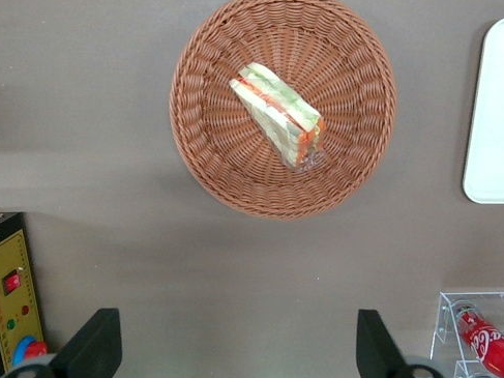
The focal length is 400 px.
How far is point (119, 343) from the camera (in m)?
0.152
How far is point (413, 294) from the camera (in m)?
0.655
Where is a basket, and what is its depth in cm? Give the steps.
Position in the image: (362, 48)
Opposite edges: (170, 104), (395, 104)
Apparent span = 395 − 170 = 225 px
Actual span ≈ 29.2 cm
Depth = focal length × actual span / apparent span = 400 × 29.2 / 225 = 51.9 cm
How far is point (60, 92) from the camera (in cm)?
55.6
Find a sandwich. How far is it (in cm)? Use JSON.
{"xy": [278, 114], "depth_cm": 46.6}
